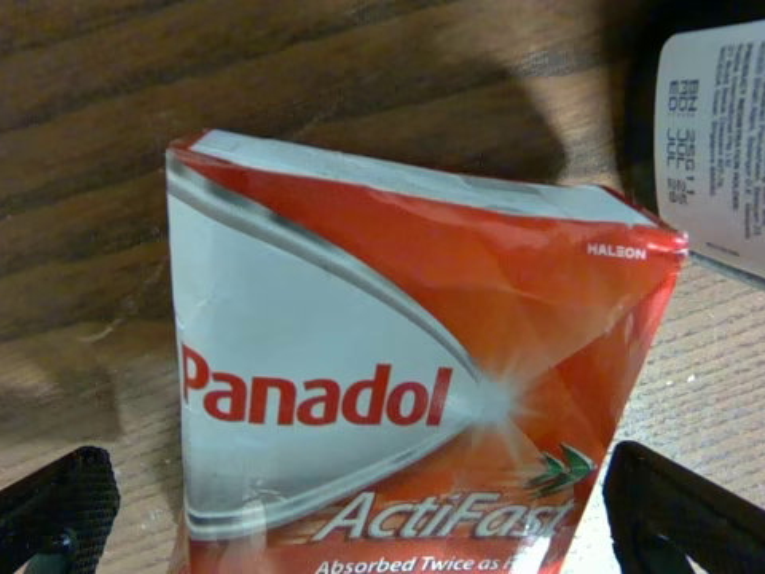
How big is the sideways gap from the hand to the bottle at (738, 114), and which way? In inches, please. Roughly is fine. 2 in right
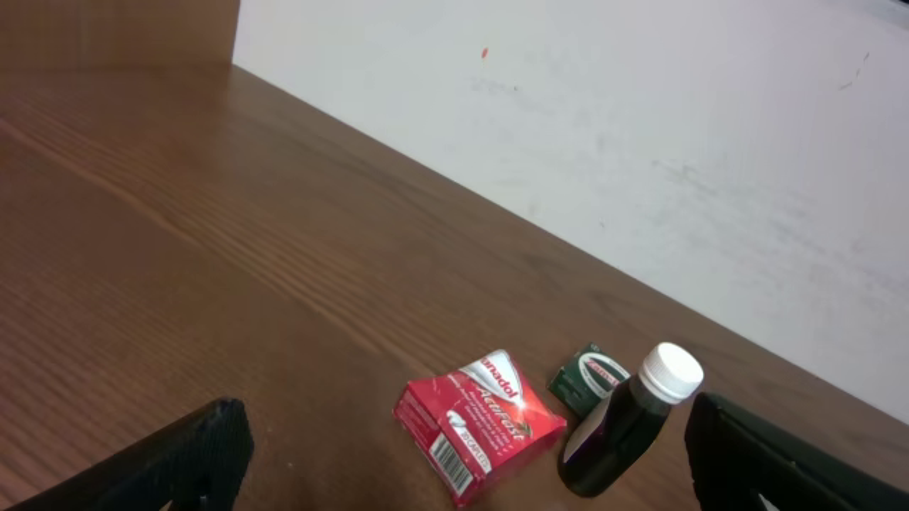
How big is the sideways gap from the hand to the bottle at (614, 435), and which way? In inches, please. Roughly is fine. 4 in right
